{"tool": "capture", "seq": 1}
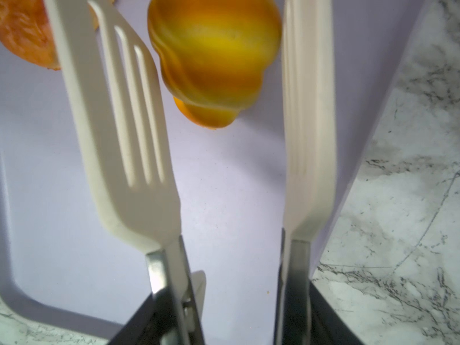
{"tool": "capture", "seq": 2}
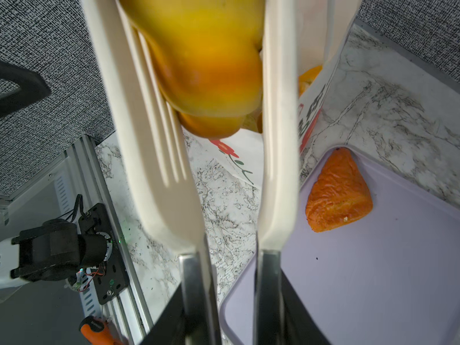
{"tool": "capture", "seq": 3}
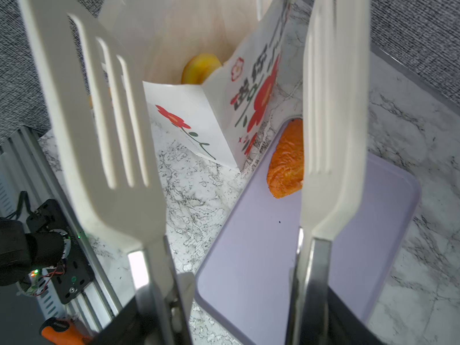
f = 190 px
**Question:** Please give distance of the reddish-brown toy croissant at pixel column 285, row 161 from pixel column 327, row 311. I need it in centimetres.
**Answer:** 28.8 cm

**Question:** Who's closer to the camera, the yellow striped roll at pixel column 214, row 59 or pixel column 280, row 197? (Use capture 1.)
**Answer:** the yellow striped roll at pixel column 214, row 59

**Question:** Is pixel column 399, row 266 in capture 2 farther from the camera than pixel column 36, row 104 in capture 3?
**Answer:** no

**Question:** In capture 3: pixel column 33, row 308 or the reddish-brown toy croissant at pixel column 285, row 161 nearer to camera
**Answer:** the reddish-brown toy croissant at pixel column 285, row 161

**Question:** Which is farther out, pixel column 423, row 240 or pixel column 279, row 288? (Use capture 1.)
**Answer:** pixel column 423, row 240

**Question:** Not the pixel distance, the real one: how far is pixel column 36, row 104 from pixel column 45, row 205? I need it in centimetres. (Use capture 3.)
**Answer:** 24.6 cm

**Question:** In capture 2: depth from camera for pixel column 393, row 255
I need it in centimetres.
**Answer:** 30.0 cm

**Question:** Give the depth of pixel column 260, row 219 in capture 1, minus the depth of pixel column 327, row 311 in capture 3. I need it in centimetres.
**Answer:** 9.2 cm

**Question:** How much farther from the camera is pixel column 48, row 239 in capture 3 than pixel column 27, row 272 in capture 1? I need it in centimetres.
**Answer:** 18.3 cm

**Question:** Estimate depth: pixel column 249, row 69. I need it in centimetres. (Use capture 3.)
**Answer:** 17.2 cm

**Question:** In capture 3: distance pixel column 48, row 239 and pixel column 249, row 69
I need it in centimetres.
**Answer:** 46.1 cm

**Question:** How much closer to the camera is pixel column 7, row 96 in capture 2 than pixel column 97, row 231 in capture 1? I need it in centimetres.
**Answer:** 3.7 cm

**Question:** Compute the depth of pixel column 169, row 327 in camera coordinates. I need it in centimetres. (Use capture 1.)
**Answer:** 6.4 cm

